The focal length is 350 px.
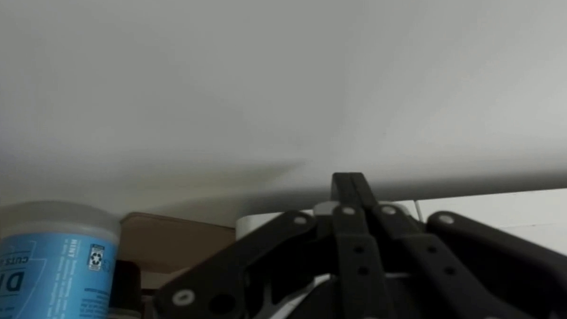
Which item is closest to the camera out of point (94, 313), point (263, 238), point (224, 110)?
point (263, 238)

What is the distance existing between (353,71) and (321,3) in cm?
3.1

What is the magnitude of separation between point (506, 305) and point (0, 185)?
214 millimetres

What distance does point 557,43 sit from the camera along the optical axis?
0.118 m

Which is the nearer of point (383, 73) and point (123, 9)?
point (123, 9)

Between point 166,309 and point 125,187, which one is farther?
point 125,187

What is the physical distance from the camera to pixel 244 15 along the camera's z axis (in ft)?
0.323

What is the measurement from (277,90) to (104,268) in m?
0.155

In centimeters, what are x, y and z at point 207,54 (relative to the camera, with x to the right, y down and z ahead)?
(-2.4, -3.3, 11.0)

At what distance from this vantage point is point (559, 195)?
0.190 meters

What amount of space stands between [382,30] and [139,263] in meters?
0.285

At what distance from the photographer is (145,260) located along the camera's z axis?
298mm

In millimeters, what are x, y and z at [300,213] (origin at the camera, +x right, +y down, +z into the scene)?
(6, 19, 122)

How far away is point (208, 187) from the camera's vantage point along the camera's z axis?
196mm

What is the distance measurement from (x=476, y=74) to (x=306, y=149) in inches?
3.01

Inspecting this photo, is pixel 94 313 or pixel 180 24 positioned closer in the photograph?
pixel 180 24

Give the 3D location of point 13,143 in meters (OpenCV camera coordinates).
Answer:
(-0.112, -0.006, 0.144)

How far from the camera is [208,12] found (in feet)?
0.316

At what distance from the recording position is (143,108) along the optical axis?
130 mm

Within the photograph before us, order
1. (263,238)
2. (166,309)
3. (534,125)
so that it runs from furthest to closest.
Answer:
(534,125), (263,238), (166,309)

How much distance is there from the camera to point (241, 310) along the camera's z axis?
0.288 ft

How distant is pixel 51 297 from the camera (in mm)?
172
